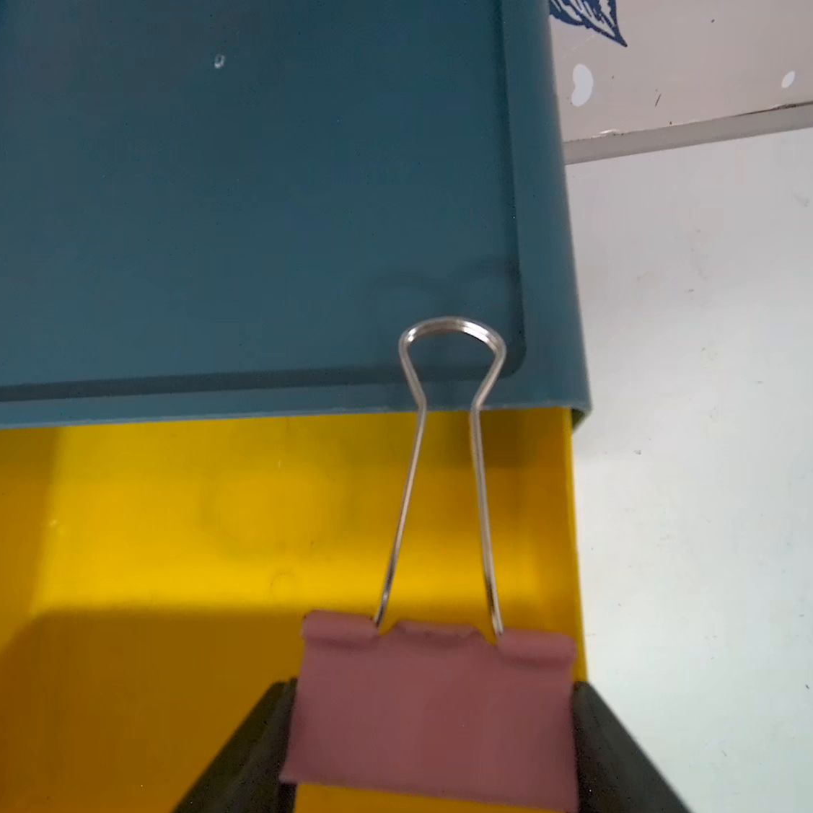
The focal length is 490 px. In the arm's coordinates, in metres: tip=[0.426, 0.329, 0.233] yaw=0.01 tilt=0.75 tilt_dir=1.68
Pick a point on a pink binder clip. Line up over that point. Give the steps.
Pink binder clip: pixel (425, 710)
Where the gripper would land: (429, 705)
Error right in the picture ≈ 0.000 m
Error up in the picture ≈ 0.002 m
Picture right, in the arm's axes = (cos(yaw), sin(yaw)) = (cos(0.01), sin(0.01)) = (1.000, 0.010)
Picture up, in the arm's axes = (-sin(yaw), cos(yaw)) = (-0.010, 1.000)
Move = error right · picture right + error up · picture up = 0.000 · (1.000, 0.010) + 0.002 · (-0.010, 1.000) = (0.000, 0.002) m
Goal = tip + move = (0.426, 0.329) + (0.000, 0.002) = (0.426, 0.331) m
Length of the move = √(0.000² + 0.002²) = 0.002 m
Lined up before the move (within 0.02 m)? 0.002 < 0.02, so yes
